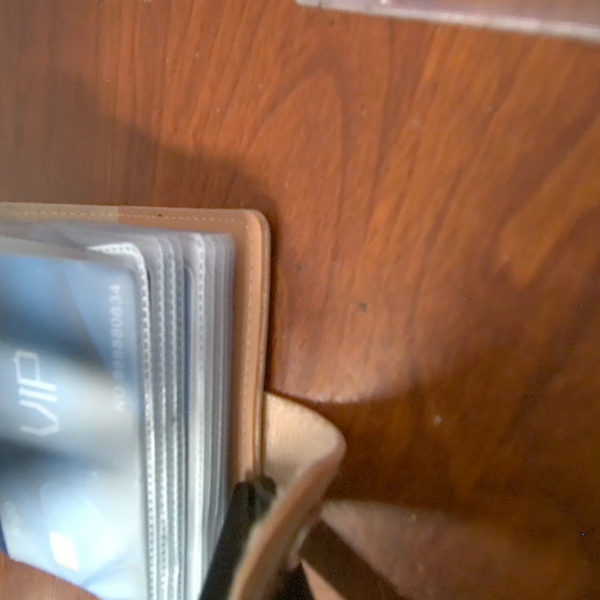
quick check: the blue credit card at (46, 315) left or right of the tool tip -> Easy: left.
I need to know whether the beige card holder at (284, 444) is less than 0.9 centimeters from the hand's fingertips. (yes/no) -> No.
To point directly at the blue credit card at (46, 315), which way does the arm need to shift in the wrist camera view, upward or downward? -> Up, as the camera sees it.
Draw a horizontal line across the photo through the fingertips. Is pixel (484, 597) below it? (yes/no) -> Yes.
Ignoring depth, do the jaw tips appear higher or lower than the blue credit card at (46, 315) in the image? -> The jaw tips are lower in the image.
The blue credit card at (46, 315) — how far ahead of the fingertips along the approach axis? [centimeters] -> 1.0 centimeters ahead.
